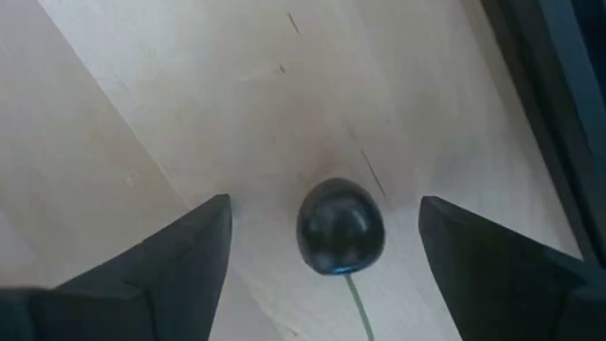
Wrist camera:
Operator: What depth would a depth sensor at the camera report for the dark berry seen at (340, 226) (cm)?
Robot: 10.1
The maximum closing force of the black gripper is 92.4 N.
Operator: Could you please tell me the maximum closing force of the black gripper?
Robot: The maximum closing force of the black gripper is 92.4 N.
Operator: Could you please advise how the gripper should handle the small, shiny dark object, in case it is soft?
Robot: Please close the fingers slowly and use a light grip to avoid crushing it.
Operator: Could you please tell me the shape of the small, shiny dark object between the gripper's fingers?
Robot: Round, like a ball
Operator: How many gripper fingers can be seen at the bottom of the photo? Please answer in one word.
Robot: Two
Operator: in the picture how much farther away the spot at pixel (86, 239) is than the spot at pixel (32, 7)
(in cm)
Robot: 2.0
